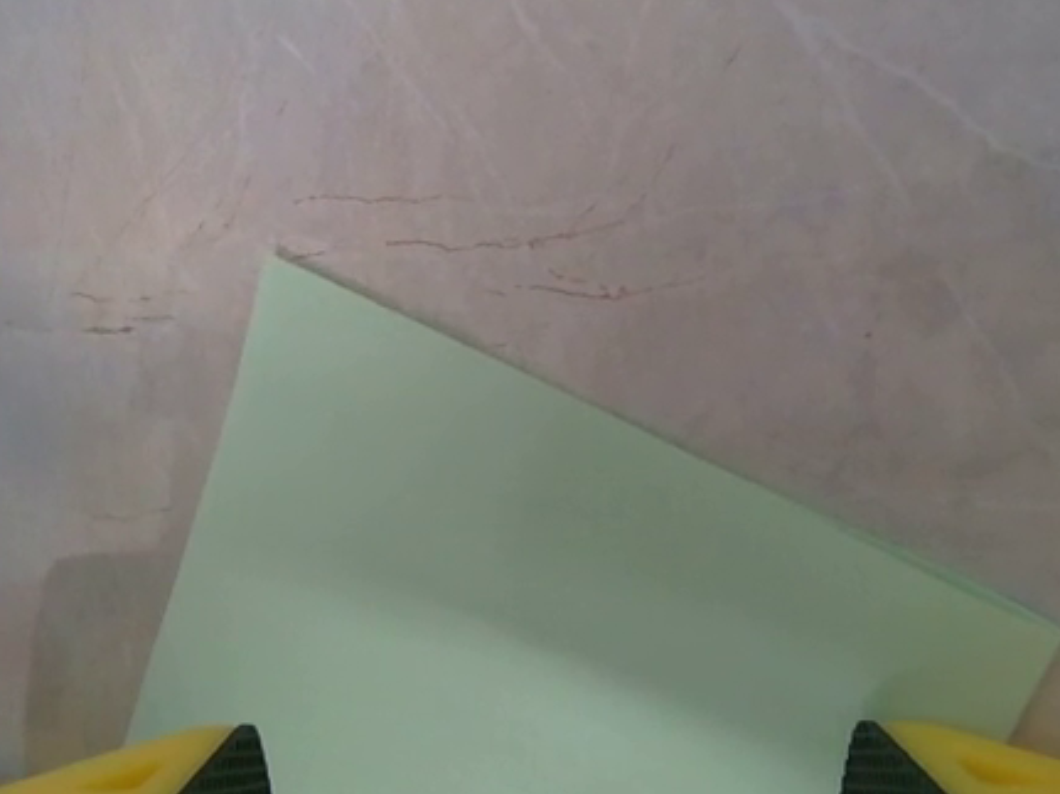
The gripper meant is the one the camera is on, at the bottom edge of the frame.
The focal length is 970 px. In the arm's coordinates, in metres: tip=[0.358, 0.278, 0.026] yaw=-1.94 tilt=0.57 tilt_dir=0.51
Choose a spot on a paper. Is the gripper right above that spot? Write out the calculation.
Paper: pixel (557, 669)
Spot straight below the gripper: (613, 718)
Gap right in the image ~ -0.007 m
Gap up in the image ~ 0.005 m
Image right, in the arm's axes = (cos(yaw), sin(yaw)) = (cos(-1.94), sin(-1.94)) = (-0.361, -0.933)
Image up, in the arm's axes = (-sin(yaw), cos(yaw)) = (0.933, -0.361)
Move = gap right * image right + gap up * image up = -0.007 * (-0.361, -0.933) + 0.005 * (0.933, -0.361) = (0.007, 0.005) m
Goal = tip + move = (0.358, 0.278) + (0.007, 0.005) = (0.365, 0.283) m
Distance to move = sqrt(0.007**2 + 0.005**2) = 0.009 m
Lined up (within 0.02 m)? 0.009 < 0.02, so yes
